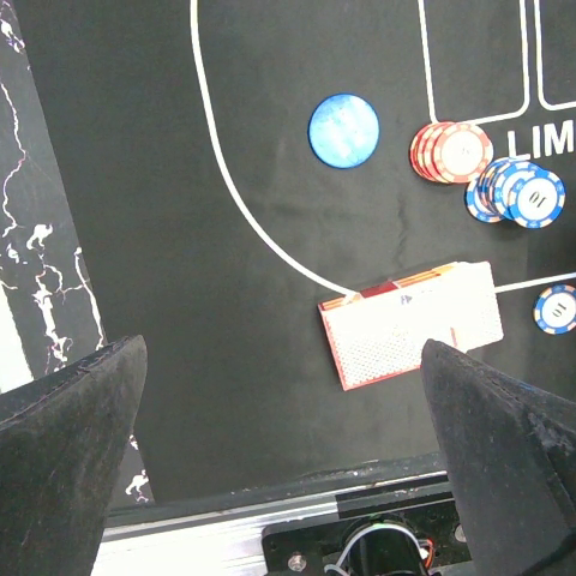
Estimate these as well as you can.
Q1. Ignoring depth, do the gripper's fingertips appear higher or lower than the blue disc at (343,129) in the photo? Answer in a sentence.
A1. The gripper's fingertips are lower in the photo.

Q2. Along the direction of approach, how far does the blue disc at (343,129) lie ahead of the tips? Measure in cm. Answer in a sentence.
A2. The axial distance from the jaws to the blue disc at (343,129) is 21 centimeters.

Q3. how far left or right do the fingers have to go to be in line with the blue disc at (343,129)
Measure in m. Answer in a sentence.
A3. To be in line with the blue disc at (343,129), the fingertips should slide 0.04 meters to the right.

